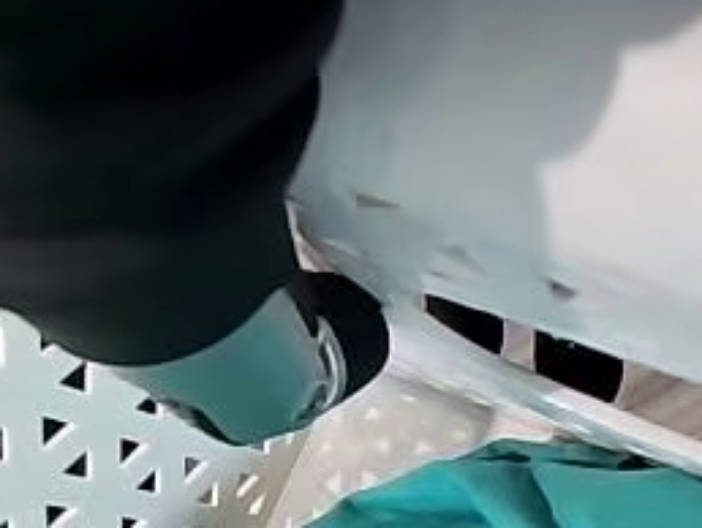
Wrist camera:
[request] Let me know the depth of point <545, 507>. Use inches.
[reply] roughly 5.5 in
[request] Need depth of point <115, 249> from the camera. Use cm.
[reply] roughly 7.3 cm
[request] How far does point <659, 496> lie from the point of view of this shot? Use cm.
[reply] roughly 12.9 cm
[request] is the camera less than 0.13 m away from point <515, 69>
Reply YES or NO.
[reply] YES
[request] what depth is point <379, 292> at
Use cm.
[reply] roughly 11.0 cm
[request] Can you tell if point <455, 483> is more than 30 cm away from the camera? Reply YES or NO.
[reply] NO
